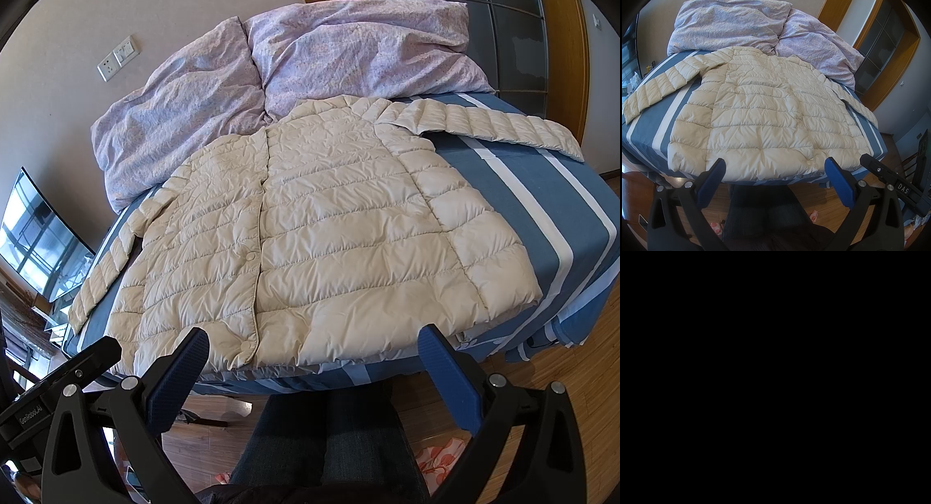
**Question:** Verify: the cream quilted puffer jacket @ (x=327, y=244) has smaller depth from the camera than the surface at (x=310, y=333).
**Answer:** no

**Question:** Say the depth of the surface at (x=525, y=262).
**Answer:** 153 mm

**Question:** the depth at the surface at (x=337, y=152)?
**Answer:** 351 mm

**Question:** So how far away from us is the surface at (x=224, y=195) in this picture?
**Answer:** 363 mm

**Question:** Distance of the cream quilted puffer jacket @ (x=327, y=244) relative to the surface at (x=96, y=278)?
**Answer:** 546 mm

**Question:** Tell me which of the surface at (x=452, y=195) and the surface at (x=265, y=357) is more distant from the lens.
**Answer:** the surface at (x=452, y=195)

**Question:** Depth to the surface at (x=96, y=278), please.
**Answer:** 425 mm

